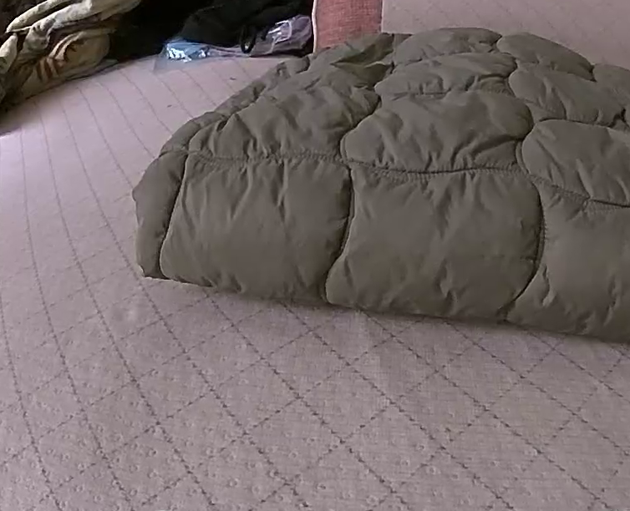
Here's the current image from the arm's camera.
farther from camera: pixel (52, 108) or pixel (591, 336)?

Pixel (52, 108).

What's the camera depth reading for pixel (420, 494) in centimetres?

20.2 cm.

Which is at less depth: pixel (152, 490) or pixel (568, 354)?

Pixel (152, 490).

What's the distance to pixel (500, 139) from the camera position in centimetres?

27.5 cm.

